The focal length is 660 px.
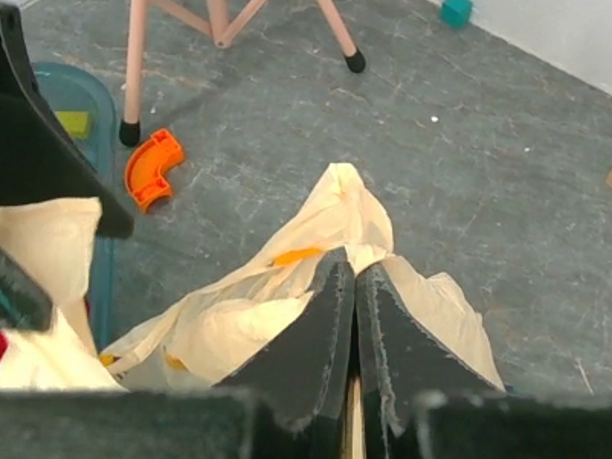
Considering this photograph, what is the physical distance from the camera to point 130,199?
24.64 inches

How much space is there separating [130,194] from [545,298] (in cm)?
38.1

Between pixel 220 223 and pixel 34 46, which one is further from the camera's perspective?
pixel 34 46

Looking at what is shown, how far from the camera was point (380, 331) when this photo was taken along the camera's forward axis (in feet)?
0.33

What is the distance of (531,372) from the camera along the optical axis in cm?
52.1

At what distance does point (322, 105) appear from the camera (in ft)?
2.22

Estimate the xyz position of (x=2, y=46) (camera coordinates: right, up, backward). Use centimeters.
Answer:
(-13.5, 8.2, -30.3)

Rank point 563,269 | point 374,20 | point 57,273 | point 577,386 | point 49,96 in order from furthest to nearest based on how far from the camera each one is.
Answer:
1. point 374,20
2. point 49,96
3. point 563,269
4. point 577,386
5. point 57,273

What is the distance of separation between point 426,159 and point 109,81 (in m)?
0.34

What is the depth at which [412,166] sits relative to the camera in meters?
0.63

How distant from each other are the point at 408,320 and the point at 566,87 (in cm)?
65.5

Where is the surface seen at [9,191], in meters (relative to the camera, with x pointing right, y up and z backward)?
(-0.139, 0.018, -0.323)

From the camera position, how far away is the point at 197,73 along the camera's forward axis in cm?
70.8

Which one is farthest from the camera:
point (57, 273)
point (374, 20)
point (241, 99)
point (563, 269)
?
point (374, 20)

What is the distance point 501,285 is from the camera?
1.845 feet

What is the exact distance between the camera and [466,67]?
701mm

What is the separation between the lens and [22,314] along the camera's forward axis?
0.24m

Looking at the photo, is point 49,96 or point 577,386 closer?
point 577,386

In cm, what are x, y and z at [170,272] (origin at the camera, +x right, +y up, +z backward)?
(-11.5, -3.6, -58.4)

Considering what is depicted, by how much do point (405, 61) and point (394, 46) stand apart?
0.03 meters

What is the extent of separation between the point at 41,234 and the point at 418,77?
0.51 metres

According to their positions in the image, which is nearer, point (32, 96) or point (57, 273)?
point (57, 273)
